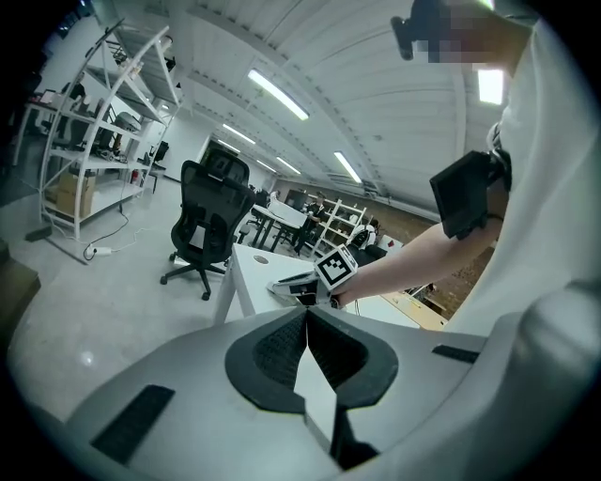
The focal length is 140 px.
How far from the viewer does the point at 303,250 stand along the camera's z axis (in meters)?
4.369

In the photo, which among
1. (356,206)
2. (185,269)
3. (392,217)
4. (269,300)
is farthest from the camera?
(356,206)

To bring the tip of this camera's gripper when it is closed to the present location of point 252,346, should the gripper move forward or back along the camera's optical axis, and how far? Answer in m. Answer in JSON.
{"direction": "back", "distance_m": 0.055}

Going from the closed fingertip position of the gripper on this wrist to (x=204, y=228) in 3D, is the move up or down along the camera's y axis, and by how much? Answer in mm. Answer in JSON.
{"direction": "up", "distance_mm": 117}

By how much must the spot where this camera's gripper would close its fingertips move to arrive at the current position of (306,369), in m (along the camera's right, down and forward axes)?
(-0.003, 0.159, 0.070)

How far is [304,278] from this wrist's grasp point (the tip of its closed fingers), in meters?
0.214

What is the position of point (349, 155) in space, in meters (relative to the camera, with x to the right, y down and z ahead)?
(1.160, -2.087, 3.182)

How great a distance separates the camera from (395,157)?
7.628ft

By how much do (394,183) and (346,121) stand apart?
6.933 feet

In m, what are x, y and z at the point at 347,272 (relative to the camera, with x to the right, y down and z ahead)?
(0.087, 0.069, 0.268)

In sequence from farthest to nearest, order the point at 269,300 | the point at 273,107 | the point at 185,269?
1. the point at 273,107
2. the point at 185,269
3. the point at 269,300

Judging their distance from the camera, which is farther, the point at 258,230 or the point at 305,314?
the point at 258,230

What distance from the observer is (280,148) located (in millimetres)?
4738

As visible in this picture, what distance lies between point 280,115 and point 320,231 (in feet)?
11.646

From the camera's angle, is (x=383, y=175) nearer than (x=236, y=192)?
No

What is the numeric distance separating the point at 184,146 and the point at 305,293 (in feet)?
21.460

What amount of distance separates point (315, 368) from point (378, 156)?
11.622ft

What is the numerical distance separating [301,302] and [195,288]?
1274mm

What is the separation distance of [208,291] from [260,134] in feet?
16.942

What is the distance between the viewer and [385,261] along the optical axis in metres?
0.262

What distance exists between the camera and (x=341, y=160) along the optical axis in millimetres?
2895

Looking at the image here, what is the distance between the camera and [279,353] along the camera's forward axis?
0.071 meters

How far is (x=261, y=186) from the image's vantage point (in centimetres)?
598.8

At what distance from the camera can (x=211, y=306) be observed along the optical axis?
1.016m

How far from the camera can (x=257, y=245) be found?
108.67 inches

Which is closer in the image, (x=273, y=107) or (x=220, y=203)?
(x=220, y=203)

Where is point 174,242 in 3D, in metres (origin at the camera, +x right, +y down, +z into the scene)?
(-0.949, 0.034, 0.826)
